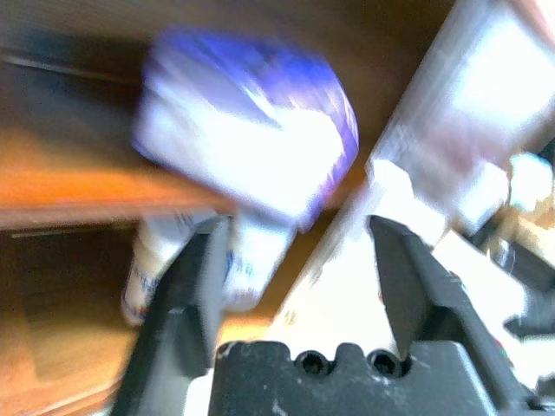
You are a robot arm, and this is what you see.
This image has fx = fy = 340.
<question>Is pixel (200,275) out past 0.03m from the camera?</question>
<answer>Yes.</answer>
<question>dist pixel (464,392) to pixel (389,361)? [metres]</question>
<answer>Roughly 0.013m.</answer>
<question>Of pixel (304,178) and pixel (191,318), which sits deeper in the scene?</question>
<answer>Pixel (304,178).</answer>
